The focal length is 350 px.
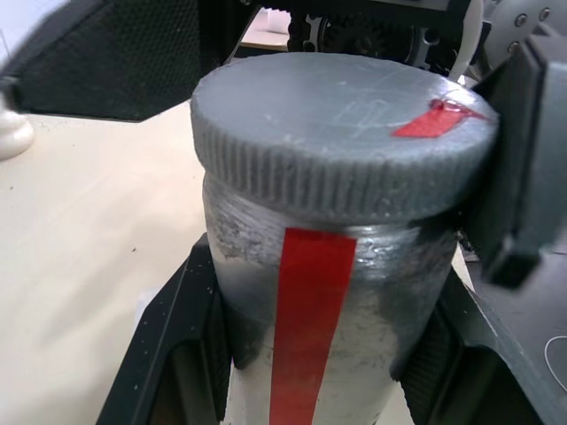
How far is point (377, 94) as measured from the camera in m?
0.060

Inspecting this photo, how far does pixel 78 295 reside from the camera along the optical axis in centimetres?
23.4

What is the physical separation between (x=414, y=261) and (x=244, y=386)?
0.149 feet

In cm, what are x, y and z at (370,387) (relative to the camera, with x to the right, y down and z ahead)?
(1.7, 3.4, 6.7)

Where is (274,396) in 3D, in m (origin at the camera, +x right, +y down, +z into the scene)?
(-0.002, 0.036, 0.068)

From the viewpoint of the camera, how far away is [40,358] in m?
0.197

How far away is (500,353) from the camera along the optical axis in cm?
5.6

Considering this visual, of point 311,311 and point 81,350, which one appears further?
point 81,350

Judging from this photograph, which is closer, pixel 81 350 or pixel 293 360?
pixel 293 360

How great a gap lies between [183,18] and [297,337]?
6.8 centimetres

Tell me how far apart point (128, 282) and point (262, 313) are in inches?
8.55

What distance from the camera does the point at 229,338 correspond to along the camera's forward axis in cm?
7.1

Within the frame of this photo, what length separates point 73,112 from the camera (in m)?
0.062

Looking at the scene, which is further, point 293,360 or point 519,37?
point 519,37

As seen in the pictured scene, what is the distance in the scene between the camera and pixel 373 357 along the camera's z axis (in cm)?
6.2

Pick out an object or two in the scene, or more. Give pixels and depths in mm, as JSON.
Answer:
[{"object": "small silver-grey ribbed jar", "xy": [310, 328], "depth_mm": 57}]

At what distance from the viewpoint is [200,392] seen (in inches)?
2.48
